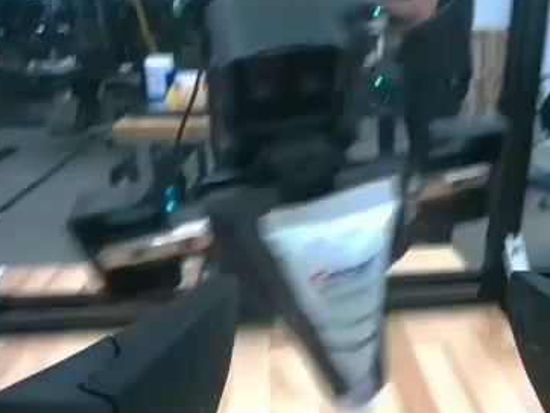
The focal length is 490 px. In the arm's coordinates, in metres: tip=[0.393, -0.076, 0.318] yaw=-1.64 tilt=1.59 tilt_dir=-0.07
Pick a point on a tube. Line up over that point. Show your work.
Tube: pixel (344, 286)
Spot straight below the gripper: below the image
Gap right in the image ≈ -0.008 m
Gap up in the image ≈ 0.025 m
Image right, in the arm's axes = (cos(yaw), sin(yaw)) = (cos(-1.64), sin(-1.64)) = (-0.069, -0.998)
Image up, in the arm's axes = (-sin(yaw), cos(yaw)) = (0.998, -0.069)
Move = gap right · image right + gap up · image up = -0.008 · (-0.069, -0.998) + 0.025 · (0.998, -0.069) = (0.026, 0.006) m
New position = tip + move = (0.393, -0.076) + (0.026, 0.006) = (0.419, -0.070) m
Distance to move = √(0.026² + 0.006²) = 0.027 m
Lined up to begin with (within 0.02 m)? 0.027 ≥ 0.02, so no
